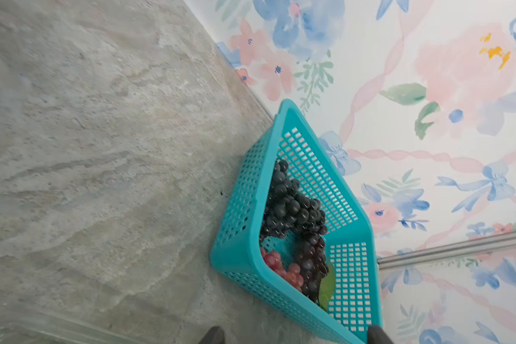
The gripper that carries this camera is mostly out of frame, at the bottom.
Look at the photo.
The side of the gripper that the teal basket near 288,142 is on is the left.
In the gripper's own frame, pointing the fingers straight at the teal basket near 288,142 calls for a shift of 0.6in to the left and 1.6in down.
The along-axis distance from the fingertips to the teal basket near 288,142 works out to 13.7in.
